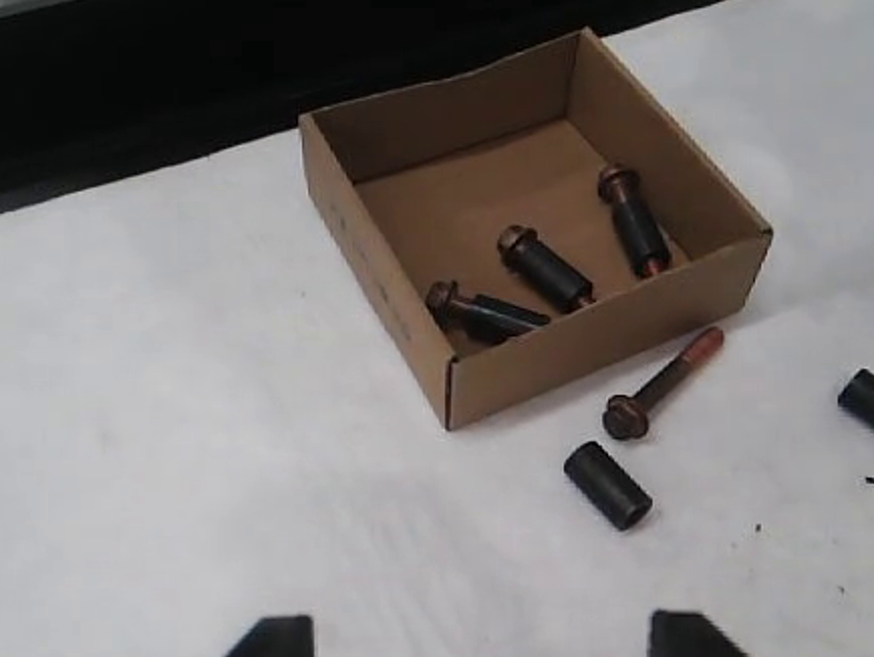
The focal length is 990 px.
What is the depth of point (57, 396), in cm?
41.1
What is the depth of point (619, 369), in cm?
42.6
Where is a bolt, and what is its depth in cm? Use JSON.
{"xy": [625, 418], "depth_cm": 39.6}
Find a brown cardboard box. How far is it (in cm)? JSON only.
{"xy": [419, 172], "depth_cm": 48.7}
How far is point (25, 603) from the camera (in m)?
0.36
